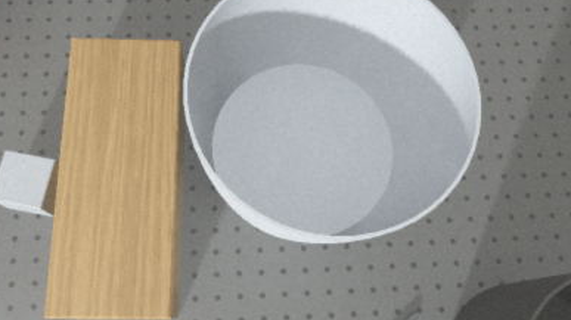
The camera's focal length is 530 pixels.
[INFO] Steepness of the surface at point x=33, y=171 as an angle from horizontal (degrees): 0
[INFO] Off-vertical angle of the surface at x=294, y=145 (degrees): 90
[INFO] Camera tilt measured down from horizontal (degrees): 73
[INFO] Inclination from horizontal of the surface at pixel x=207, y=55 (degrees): 85
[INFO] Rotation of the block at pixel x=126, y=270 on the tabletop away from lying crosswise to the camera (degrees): 89
